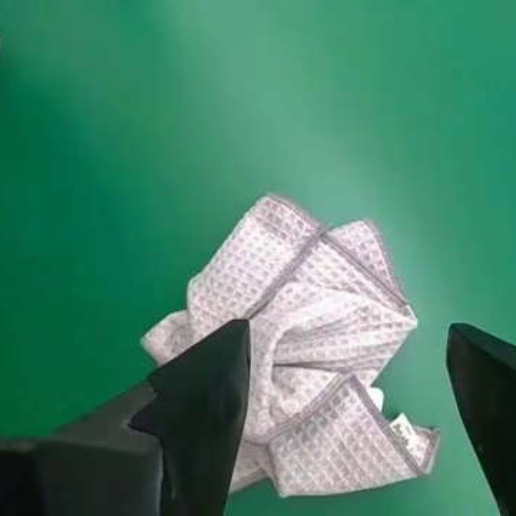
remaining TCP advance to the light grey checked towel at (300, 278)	7 inches.
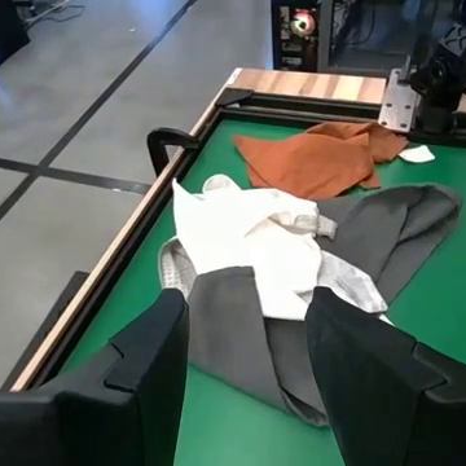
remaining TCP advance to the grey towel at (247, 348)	11 inches.
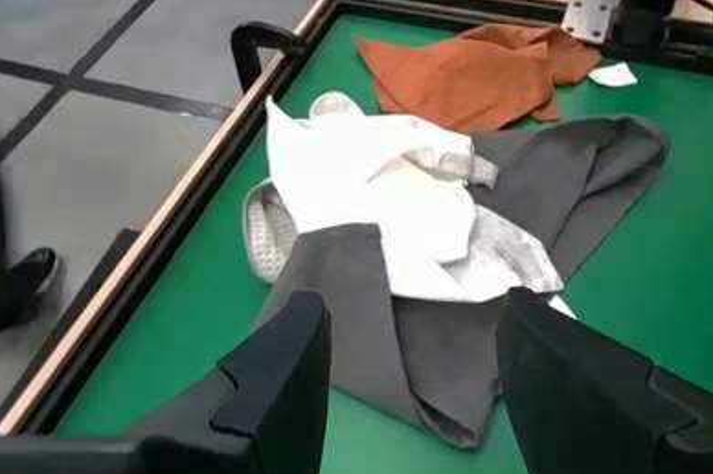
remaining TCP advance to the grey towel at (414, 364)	11 inches.
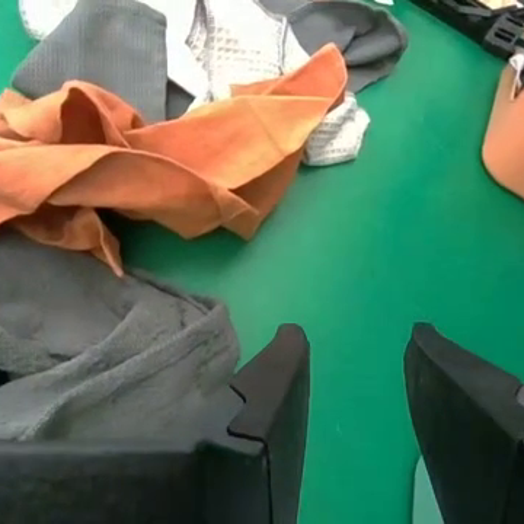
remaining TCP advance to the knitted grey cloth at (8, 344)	5 inches.
